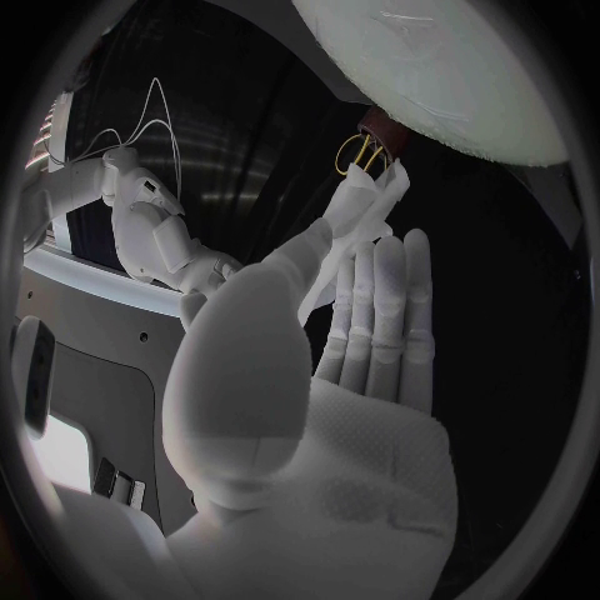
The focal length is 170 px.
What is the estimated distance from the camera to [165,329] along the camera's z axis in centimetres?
107.0

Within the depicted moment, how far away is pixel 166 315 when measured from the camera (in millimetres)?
1125

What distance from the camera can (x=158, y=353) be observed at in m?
0.959

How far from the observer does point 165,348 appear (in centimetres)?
101.4

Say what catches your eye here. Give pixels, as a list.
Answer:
- mask [370, 206]
- yellow-handled scissors [361, 153]
